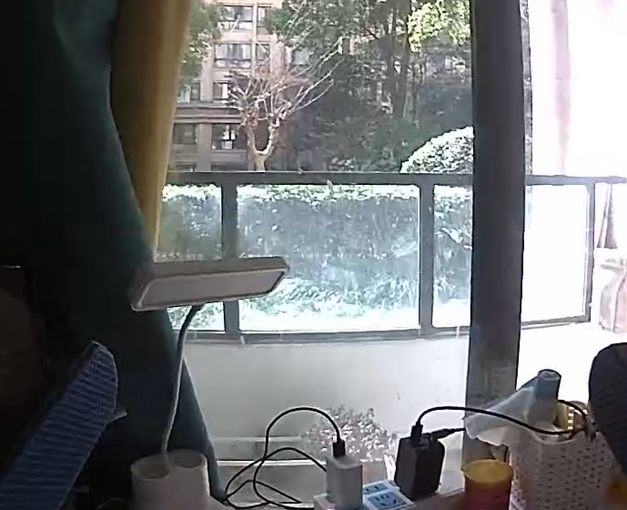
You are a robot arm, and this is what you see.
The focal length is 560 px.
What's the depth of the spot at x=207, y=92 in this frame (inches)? 26.6 inches.
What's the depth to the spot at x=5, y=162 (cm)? 48.0 centimeters.
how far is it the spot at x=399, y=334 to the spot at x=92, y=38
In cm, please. 52.1 centimeters.
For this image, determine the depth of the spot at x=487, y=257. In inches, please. 27.7 inches.
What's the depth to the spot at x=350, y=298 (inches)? 28.7 inches.
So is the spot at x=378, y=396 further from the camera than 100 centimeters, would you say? Nope.
